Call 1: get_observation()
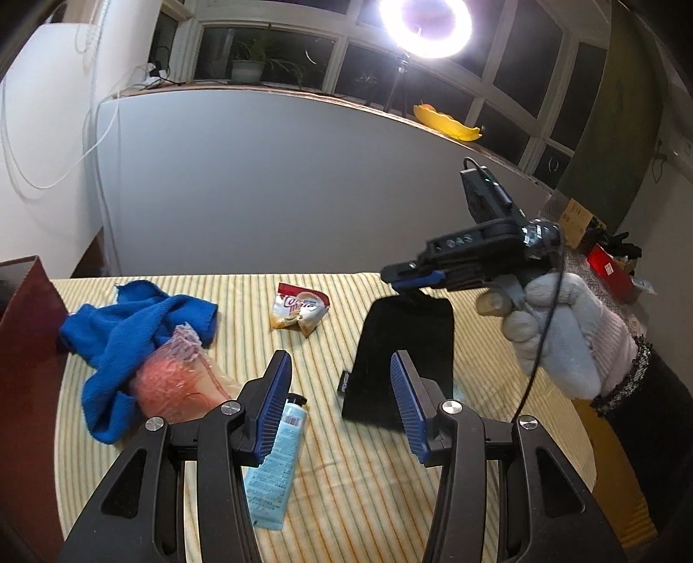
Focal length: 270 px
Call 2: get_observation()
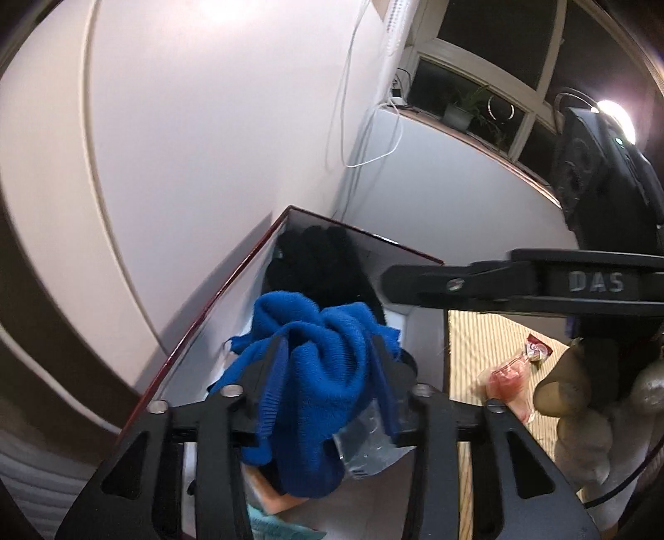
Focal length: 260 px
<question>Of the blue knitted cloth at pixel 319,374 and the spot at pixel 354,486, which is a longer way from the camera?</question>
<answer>the spot at pixel 354,486</answer>
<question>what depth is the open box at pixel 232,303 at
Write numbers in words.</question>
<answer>twenty centimetres</answer>
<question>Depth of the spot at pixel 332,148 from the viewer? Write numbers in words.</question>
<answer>thirty-seven centimetres</answer>
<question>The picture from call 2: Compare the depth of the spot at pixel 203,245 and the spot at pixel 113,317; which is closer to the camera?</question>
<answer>the spot at pixel 113,317</answer>
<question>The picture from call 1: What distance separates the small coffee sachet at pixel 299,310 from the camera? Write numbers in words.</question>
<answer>twenty-six centimetres</answer>
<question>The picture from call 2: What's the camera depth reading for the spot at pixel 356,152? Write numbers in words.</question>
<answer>fifty-eight centimetres</answer>
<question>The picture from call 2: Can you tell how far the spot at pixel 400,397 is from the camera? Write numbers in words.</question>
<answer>seven centimetres</answer>
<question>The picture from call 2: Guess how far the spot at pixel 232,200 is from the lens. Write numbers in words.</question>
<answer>seventeen centimetres</answer>
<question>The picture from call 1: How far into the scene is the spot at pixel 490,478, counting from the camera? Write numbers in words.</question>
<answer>eighteen centimetres</answer>
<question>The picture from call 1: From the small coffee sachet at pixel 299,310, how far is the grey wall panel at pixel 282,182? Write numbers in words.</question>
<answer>forty-one centimetres</answer>
